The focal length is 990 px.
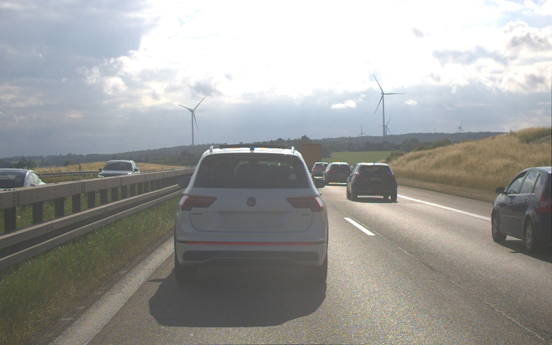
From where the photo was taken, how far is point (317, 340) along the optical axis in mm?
8321

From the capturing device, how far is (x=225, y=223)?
10.8 metres

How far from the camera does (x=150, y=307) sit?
10021 mm

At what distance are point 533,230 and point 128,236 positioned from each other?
6.35 metres

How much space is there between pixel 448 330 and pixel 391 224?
46.8ft

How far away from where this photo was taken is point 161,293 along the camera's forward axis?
1101 cm

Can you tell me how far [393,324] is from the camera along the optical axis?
912cm

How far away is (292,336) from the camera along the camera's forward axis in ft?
28.0

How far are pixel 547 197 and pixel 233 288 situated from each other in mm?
6512

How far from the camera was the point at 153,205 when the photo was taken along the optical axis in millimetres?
20617

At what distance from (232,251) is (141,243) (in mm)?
5312

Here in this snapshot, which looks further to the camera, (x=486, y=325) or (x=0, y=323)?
(x=486, y=325)

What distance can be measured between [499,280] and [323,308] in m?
3.43

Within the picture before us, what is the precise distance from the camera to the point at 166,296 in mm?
10894

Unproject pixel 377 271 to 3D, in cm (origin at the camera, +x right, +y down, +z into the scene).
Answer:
(140, 139, 1343)

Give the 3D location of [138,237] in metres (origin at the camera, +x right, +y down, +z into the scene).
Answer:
(-2.18, 1.09, 15.87)

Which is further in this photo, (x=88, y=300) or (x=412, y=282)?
(x=412, y=282)

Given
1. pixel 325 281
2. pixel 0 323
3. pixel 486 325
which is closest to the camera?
pixel 0 323

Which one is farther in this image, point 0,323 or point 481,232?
point 481,232

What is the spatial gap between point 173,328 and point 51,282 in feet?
4.64

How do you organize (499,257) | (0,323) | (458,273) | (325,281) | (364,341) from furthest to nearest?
(499,257) → (458,273) → (325,281) → (364,341) → (0,323)

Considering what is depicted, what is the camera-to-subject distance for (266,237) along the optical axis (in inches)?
432

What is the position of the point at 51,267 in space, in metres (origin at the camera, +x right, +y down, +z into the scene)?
(-2.24, 0.98, 9.90)
